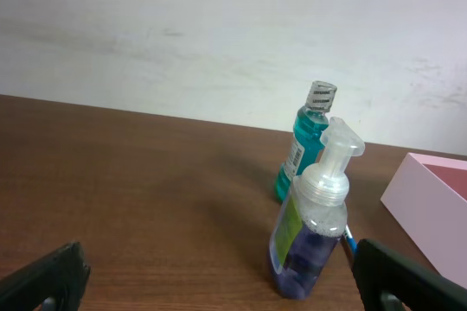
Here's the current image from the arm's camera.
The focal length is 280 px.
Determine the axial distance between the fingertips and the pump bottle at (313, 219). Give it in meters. ~0.120 m
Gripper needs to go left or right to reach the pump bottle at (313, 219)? Right
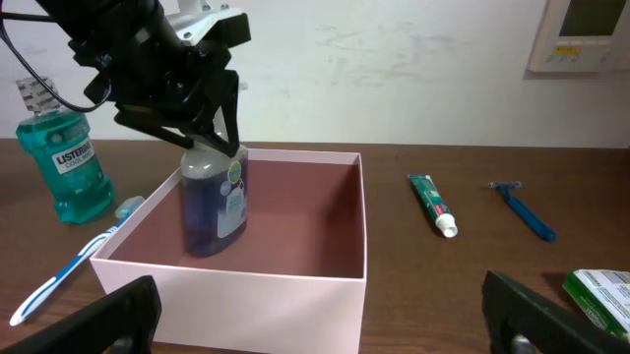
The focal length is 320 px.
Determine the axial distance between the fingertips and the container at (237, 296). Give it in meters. ~0.093 m
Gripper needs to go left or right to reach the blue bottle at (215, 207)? Left
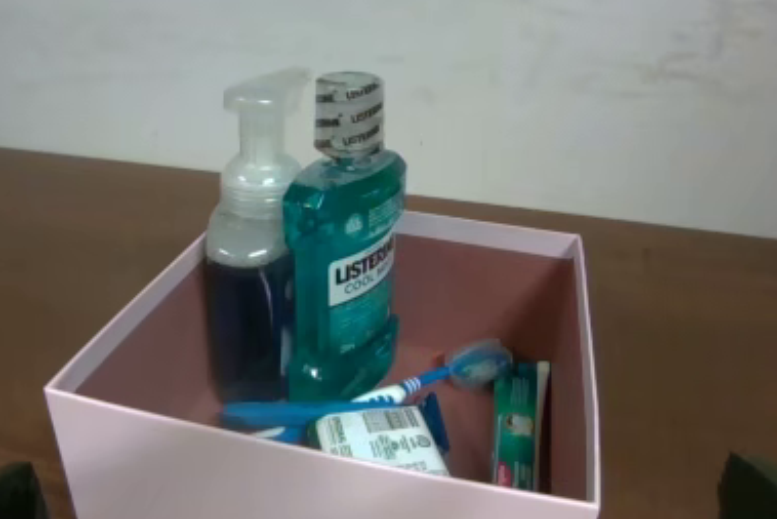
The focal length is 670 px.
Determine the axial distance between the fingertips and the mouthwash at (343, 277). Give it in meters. ~0.216 m
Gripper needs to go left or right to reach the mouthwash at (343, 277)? Left
